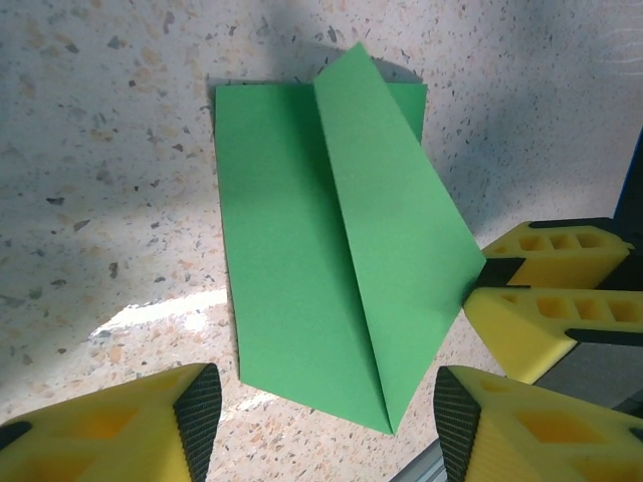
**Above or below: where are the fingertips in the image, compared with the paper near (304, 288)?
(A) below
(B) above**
(A) below

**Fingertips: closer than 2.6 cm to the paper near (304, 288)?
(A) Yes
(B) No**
(B) No

